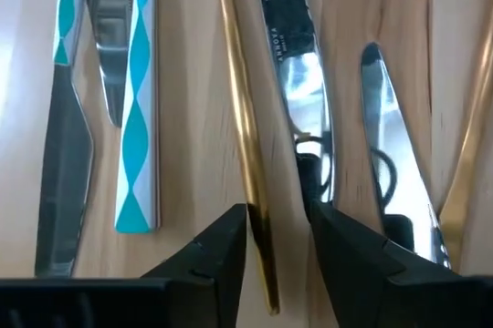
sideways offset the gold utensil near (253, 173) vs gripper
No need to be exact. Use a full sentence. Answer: I need to move sideways to line up with the gold utensil near (253, 173), and the move is 1 cm to the left.
